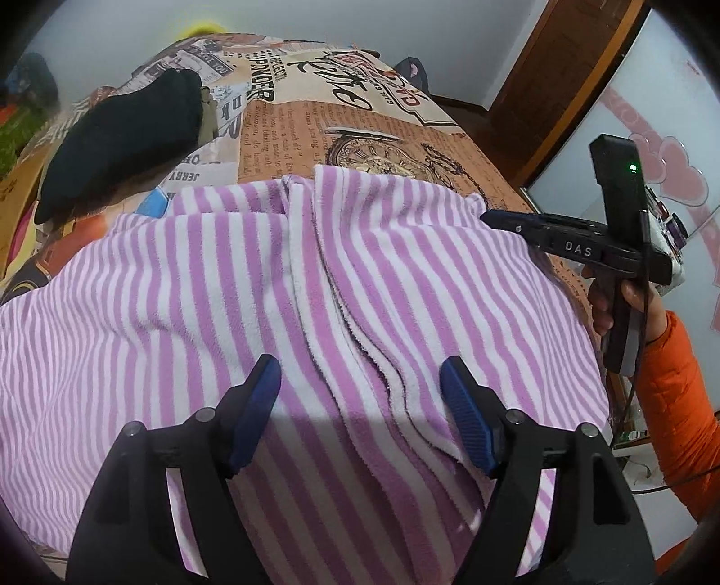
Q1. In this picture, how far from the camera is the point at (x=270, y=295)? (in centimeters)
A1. I'd say 12.5 cm.

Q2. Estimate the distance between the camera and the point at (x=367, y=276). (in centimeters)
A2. About 13.3 cm from the camera.

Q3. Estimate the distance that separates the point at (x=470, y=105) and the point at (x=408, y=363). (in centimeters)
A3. About 256.9 cm, straight-line.

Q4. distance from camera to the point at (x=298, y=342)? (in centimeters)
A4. Close to 11.9 cm.

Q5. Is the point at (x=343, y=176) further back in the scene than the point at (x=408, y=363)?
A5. Yep.

